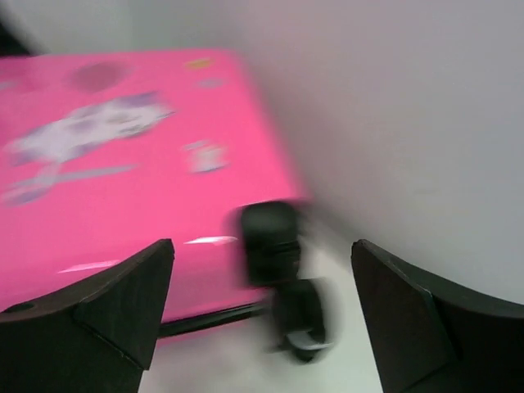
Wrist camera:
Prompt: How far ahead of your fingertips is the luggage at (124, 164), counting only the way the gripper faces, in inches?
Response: about 4.9 inches

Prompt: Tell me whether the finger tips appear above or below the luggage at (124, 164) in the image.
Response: below

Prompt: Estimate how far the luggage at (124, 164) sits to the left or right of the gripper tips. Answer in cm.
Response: left by 12.1 centimeters

